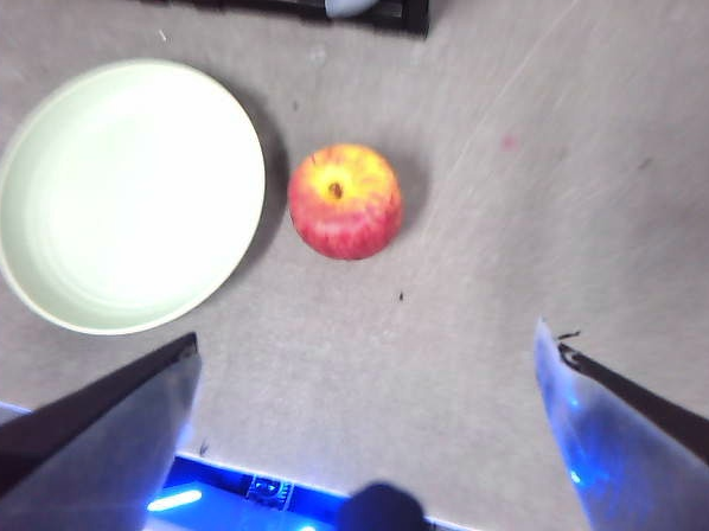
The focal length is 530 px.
### To slide the green plate located at (127, 194) to the nearest side edge of the photo, which way should it move, right or left?
left

### Is the horizontal gap from the green plate located at (127, 194) to the left edge bigger than half the image width?
no

